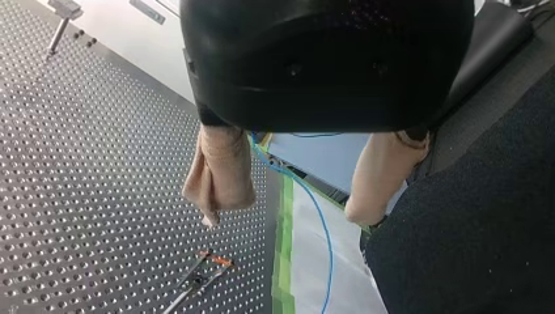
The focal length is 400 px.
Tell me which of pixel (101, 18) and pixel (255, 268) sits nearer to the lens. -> Pixel (255, 268)
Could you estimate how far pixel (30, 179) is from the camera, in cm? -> Roughly 53.4 centimetres
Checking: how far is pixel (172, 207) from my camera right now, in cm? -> Roughly 67.8 centimetres
